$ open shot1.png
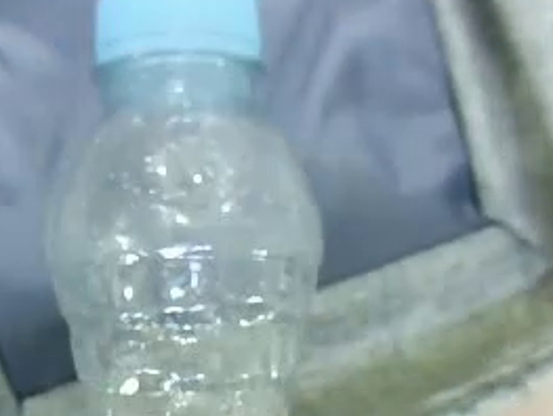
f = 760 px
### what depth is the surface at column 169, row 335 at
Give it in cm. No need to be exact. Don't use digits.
eleven centimetres

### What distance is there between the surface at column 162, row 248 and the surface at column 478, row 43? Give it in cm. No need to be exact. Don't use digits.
twenty-four centimetres

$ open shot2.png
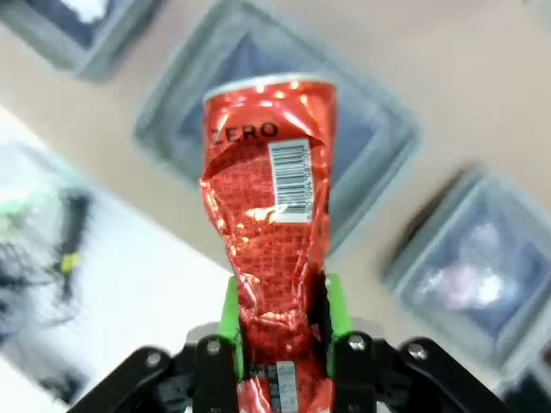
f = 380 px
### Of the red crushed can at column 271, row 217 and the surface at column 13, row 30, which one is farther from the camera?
the surface at column 13, row 30

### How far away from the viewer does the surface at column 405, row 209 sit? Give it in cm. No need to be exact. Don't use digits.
fifty-one centimetres

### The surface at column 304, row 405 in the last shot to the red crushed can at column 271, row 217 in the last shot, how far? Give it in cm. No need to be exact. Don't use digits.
seven centimetres

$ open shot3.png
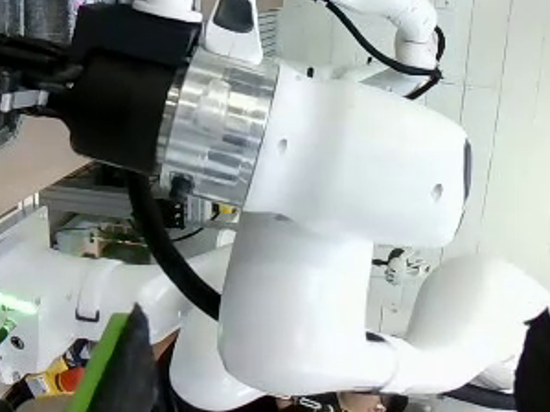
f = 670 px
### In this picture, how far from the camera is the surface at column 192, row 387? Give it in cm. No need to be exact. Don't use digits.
seventy-eight centimetres

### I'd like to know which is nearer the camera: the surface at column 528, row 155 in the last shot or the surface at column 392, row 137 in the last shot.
the surface at column 392, row 137 in the last shot

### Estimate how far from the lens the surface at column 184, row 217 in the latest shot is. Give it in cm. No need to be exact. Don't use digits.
two hundred two centimetres

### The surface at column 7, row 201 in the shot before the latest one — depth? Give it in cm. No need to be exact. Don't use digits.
sixty-three centimetres

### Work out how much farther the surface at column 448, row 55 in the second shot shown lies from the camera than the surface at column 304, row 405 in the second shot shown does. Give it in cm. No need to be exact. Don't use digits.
thirty-four centimetres

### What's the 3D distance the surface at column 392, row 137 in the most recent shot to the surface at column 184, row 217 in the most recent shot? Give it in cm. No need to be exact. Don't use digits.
one hundred seventy centimetres

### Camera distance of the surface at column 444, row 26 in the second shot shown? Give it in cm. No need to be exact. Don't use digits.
forty-five centimetres

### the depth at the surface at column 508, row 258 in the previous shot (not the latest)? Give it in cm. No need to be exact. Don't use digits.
fifty-two centimetres

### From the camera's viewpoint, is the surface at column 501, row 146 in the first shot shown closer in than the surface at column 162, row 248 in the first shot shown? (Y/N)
N

